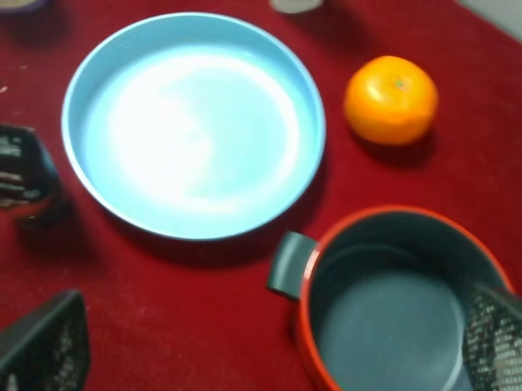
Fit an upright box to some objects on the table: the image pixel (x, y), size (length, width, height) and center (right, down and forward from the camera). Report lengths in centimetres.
1. orange fruit: [391, 100]; [7.3, 6.3, 5.5]; [10.8, -7.6, 43.1] cm
2. light blue round pan: [183, 125]; [20.5, 20.3, 3.1]; [-5.3, -5.9, 42.1] cm

